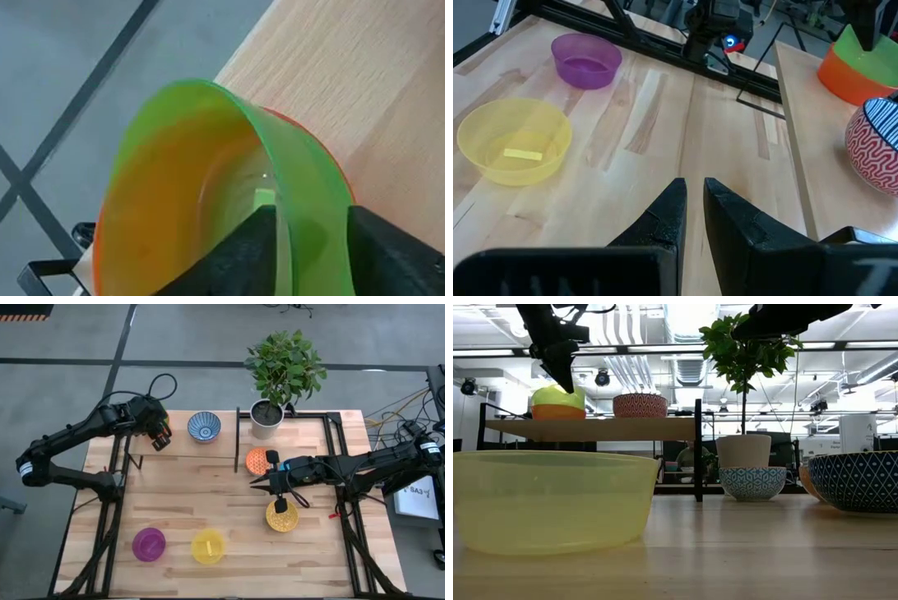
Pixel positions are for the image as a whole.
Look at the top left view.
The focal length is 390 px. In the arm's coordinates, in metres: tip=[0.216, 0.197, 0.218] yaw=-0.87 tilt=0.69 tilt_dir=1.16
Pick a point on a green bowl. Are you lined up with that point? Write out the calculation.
Green bowl: at (189, 174)
Spot straight below the gripper: (318, 223)
Error right in the image ~ -0.076 m
Error up in the image ~ 0.029 m
Image right, in the arm's axes = (cos(yaw), sin(yaw)) = (cos(-0.87), sin(-0.87)) = (0.645, -0.764)
Image up, in the arm's axes = (-sin(yaw), cos(yaw)) = (0.764, 0.645)
Move = error right * image right + error up * image up = -0.076 * (0.645, -0.764) + 0.029 * (0.764, 0.645) = (-0.027, 0.077) m
Target = tip + move = (0.216, 0.197) + (-0.027, 0.077) = (0.189, 0.274) m
Distance to move = sqrt((-0.027)**2 + 0.077**2) = 0.082 m
Lined up (within 0.02 m)? 0.082 >= 0.02, so no
